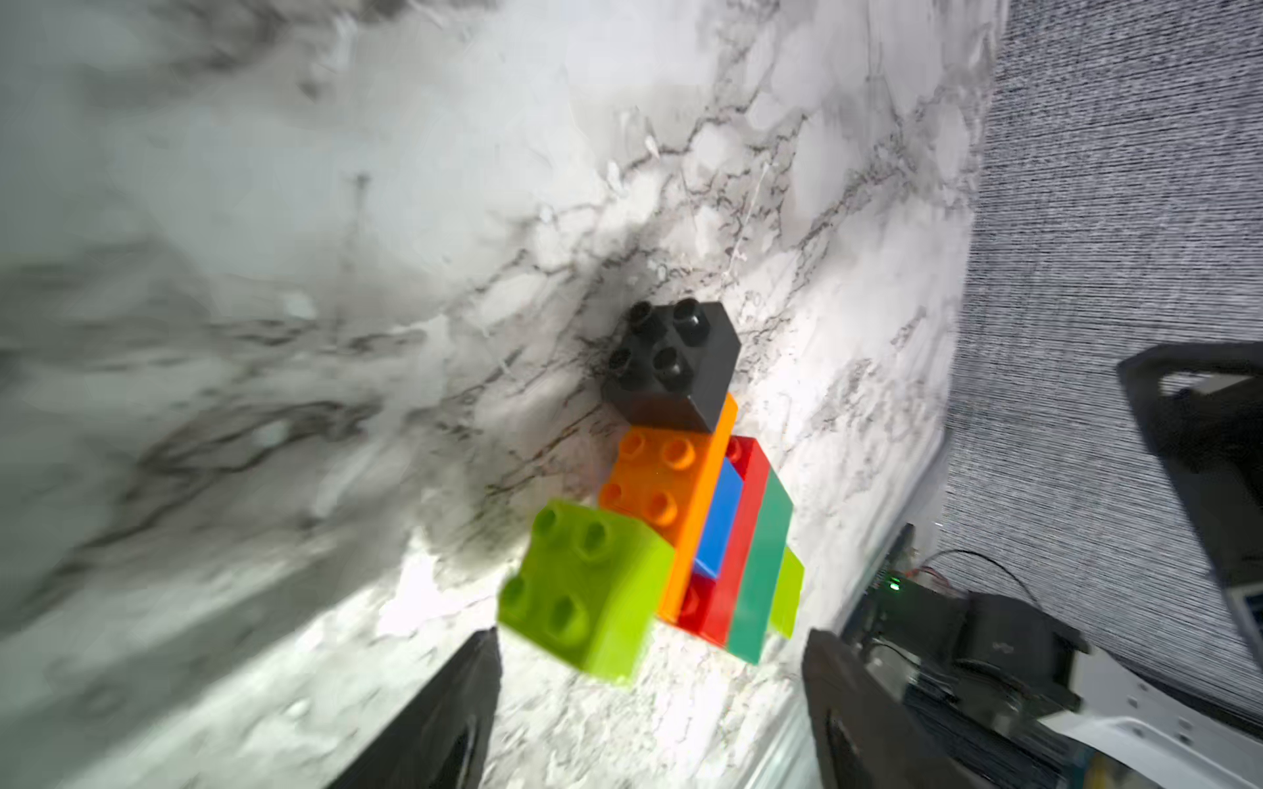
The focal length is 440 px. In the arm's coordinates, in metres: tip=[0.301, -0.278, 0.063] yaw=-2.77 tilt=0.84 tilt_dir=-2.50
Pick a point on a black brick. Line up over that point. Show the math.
Black brick: pixel (672, 362)
Spot straight below the gripper: (520, 554)
Offset right in the picture ≈ 0.026 m
Offset up in the picture ≈ 0.053 m
Picture right, in the arm's axes = (cos(yaw), sin(yaw)) = (cos(-2.77), sin(-2.77)) = (-0.932, -0.363)
Picture up, in the arm's axes = (-sin(yaw), cos(yaw)) = (0.363, -0.932)
Move = offset right × picture right + offset up × picture up = 0.026 × (-0.932, -0.363) + 0.053 × (0.363, -0.932) = (-0.005, -0.059) m
Goal = tip + move = (0.301, -0.278) + (-0.005, -0.059) = (0.296, -0.337) m
Distance to move = √((-0.005)² + (-0.059)²) = 0.059 m
Already lined up (within 0.02 m)? 0.059 ≥ 0.02, so no
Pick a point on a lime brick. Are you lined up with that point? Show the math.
Lime brick: pixel (588, 588)
Spot straight below the gripper: (520, 554)
Offset right in the picture ≈ -0.011 m (measured parallel to the ground, though from here the point appears right of the landing spot)
Offset up in the picture ≈ 0.018 m (measured parallel to the ground, though from here the point appears below the landing spot)
Picture right, in the arm's axes = (cos(yaw), sin(yaw)) = (cos(-2.77), sin(-2.77)) = (-0.932, -0.363)
Picture up, in the arm's axes = (-sin(yaw), cos(yaw)) = (0.363, -0.932)
Move = offset right × picture right + offset up × picture up = -0.011 × (-0.932, -0.363) + 0.018 × (0.363, -0.932) = (0.017, -0.013) m
Goal = tip + move = (0.301, -0.278) + (0.017, -0.013) = (0.318, -0.291) m
Distance to move = √(0.017² + (-0.013)²) = 0.021 m
Lined up (within 0.02 m)? 0.021 ≥ 0.02, so no
